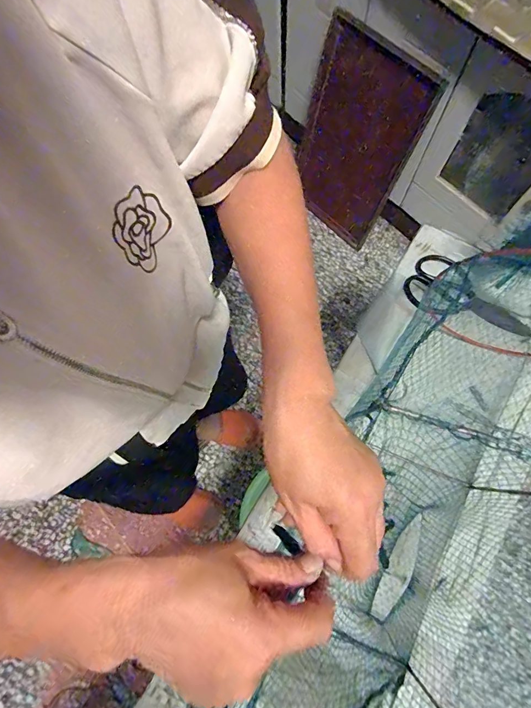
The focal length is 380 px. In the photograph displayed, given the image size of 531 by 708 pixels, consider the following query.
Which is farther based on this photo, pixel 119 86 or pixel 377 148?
pixel 377 148

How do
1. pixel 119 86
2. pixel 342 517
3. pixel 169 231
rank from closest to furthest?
1. pixel 119 86
2. pixel 342 517
3. pixel 169 231

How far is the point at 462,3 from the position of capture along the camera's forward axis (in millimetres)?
741

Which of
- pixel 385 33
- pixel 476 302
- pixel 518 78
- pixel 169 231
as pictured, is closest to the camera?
pixel 169 231

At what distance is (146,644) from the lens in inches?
7.83

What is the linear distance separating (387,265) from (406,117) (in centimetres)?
48.8

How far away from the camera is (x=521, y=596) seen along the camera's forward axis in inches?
40.88

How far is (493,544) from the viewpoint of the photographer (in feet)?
3.59

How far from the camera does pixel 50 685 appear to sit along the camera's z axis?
1059mm

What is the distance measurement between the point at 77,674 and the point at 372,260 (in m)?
1.57

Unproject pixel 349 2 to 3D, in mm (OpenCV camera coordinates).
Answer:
(215, -895, 931)

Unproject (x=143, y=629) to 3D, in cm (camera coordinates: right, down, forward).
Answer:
(-6.1, 14.0, 19.9)

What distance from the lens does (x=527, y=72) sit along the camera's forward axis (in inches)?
28.31

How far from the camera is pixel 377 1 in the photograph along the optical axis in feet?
2.86

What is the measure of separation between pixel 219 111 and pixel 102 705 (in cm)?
139.6

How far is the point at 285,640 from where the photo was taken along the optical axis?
0.20m

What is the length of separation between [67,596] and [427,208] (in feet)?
4.42

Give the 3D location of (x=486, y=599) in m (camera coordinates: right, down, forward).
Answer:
(0.627, 0.690, 1.048)

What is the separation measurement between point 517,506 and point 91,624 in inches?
50.69

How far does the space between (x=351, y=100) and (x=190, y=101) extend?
1.13 m

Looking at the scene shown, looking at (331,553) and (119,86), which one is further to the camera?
(331,553)

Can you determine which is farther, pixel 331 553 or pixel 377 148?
pixel 377 148

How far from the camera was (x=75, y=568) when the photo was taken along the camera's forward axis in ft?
0.70
